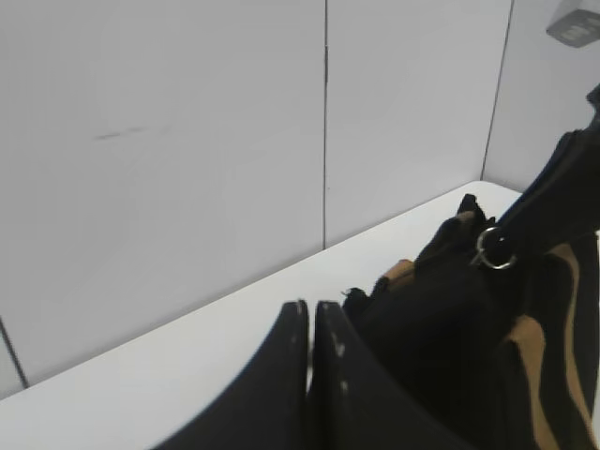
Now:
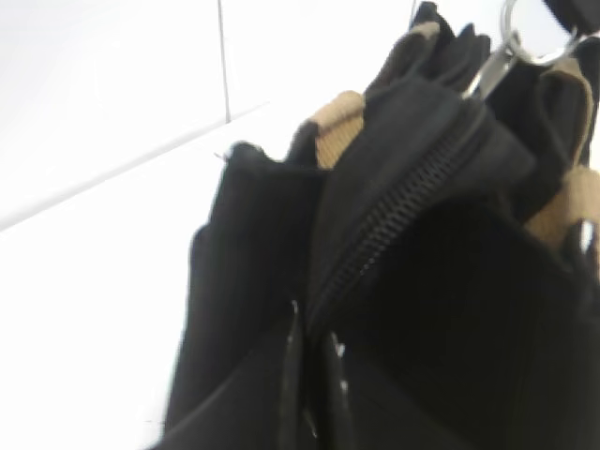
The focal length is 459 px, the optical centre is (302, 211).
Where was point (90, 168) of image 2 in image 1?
[225, 276]
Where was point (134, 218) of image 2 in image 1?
[254, 317]
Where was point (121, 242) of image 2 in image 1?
[244, 334]
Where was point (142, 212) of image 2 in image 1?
[259, 312]
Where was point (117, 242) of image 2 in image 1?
[241, 334]
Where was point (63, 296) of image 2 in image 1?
[203, 371]
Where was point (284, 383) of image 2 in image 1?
on the gripper
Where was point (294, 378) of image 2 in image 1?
on the gripper
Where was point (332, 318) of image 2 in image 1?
on the gripper
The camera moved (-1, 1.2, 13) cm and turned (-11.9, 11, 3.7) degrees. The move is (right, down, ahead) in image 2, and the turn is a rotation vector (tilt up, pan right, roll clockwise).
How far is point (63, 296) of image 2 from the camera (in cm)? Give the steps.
Match in image 1: (203, 371)
Lens distortion: small
Corrected for the turn = (203, 371) rotated by (11.9, -11, -3.7) degrees = (121, 285)
Disparity in x = 121 - 63 = 58 px
Pixels from centre = 121 - 302 = -181 px
Depth = (focal length * move right - pixels from centre * move ahead) / disparity = (459 * (-1) - (-181) * 13) / 58 = (-459 - (-2353)) / 58 = 1894 / 58 = 32.7 cm
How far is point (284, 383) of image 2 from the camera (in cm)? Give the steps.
Match in image 1: it moves with the camera, so can't triangulate
Depth by eye ≈ 7.9 cm
